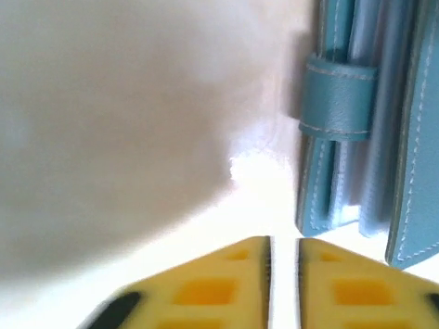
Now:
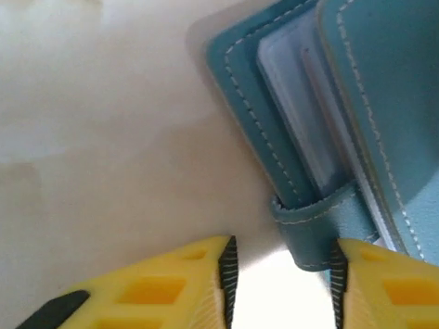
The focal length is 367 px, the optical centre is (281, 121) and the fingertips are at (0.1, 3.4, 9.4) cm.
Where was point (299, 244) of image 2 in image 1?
[312, 98]
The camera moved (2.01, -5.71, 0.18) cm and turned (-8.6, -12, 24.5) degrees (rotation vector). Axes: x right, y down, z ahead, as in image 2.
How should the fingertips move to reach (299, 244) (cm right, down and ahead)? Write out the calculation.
Match in image 1: (312, 98)
Lens distortion: small
Corrected for the turn = (312, 98) rotated by (8.6, 12, -24.5) degrees = (366, 13)
Shift in y = 13 − 244 = -231 px
Pixels from centre = 13 − 121 = -108 px
Depth = (focal length × move down − pixels from centre × move ahead) / shift = (367 × (-5.71) − (-108) × 0.18) / (-231) = (-2095.57 − (-19.44)) / (-231) = -2076.13 / (-231) = 9.0 cm
Right of the camera = (x − centre x) × depth / focal length = (299 − 281) × 9.0 / 367 = 0.4 cm
Down from the camera = (y − centre y) × depth / focal length = (244 − 121) × 9.0 / 367 = 3.0 cm
Offset = (right, down, depth) − fingertips = (0.4, 3.0, 9.0) − (0.1, 3.4, 9.4) = (0.3, -0.4, -0.4) cm
Between the fingers? yes
